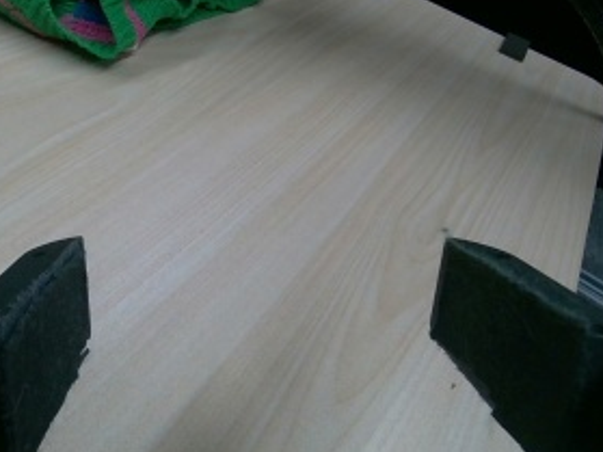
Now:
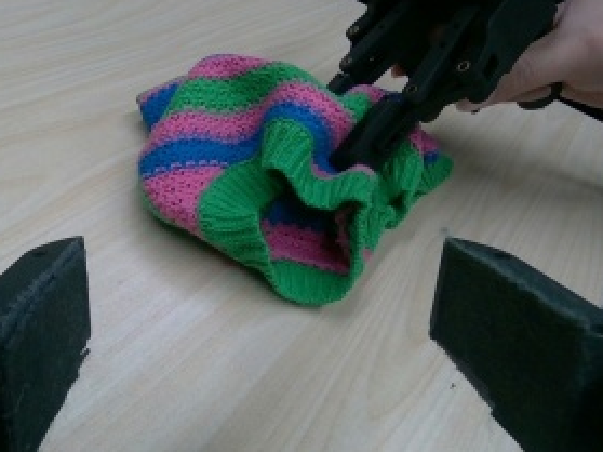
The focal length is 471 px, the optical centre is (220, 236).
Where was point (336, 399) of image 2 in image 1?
[301, 382]
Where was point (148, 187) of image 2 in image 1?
moved
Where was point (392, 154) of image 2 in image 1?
moved
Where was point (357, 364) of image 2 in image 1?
[325, 343]
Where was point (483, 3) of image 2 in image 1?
out of view
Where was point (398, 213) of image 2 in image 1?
moved
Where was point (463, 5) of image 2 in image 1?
out of view
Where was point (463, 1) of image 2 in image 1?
out of view
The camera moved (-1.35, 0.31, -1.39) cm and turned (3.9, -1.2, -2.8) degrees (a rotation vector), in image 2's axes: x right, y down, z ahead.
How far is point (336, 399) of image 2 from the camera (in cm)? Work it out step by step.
In image 1: (301, 382)
Lens distortion: small
With the camera's turn undone = (301, 382) rotated by (-3.9, 1.2, 2.8) degrees = (305, 423)
Disparity in x = 305 − 336 = -31 px
Pixels from centre = 305 − 220 = 85 px
Depth = (focal length × move right − pixels from centre × move ahead) ÷ disparity = (471 × (-1.35) − 85 × (-1.39)) ÷ (-31) = (-635.85 − (-118.15)) ÷ (-31) = -517.7 ÷ (-31) = 16.7 cm
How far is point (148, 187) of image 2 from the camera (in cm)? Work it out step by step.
In image 1: it moved, so can't triangulate
Depth ≈ 19.5 cm
